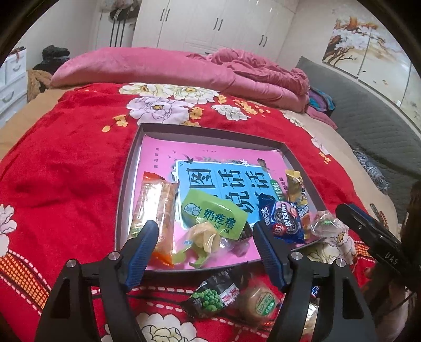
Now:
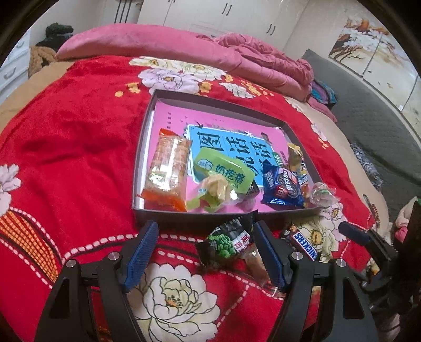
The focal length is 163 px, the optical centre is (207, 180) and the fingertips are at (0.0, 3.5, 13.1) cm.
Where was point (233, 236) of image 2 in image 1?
[221, 290]
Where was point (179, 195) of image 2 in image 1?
[162, 250]
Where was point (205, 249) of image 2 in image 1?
[191, 305]
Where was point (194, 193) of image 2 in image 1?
[180, 244]
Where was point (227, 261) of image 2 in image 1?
[215, 313]
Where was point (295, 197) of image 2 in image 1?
[294, 233]
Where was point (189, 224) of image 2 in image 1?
[176, 277]
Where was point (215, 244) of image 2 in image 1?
[199, 301]
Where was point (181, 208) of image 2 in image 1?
[167, 262]
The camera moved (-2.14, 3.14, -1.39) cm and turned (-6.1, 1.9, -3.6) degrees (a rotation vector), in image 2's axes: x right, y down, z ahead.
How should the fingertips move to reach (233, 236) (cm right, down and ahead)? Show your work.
Match in image 1: (221, 290)
Lens distortion: too large to triangulate
Estimated depth ≈ 14.4 cm
Right of the camera ≈ 2.5 cm
Down from the camera ≈ 5.2 cm
Offset = (right, down, depth) − fingertips = (2.5, 5.2, 14.4) − (0.0, 3.5, 13.1) = (2.5, 1.7, 1.3) cm
Between the fingers? no
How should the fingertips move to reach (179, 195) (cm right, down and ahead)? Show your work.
Match in image 1: (162, 250)
Lens distortion: too large to triangulate
Estimated depth ≈ 15.2 cm
Right of the camera = (x − centre x) × depth / focal length = (179 − 207) × 15.2 / 163 = -2.6 cm
Down from the camera = (y − centre y) × depth / focal length = (195 − 180) × 15.2 / 163 = 1.4 cm
Offset = (right, down, depth) − fingertips = (-2.6, 1.4, 15.2) − (0.0, 3.5, 13.1) = (-2.6, -2.1, 2.1) cm
Between the fingers? no
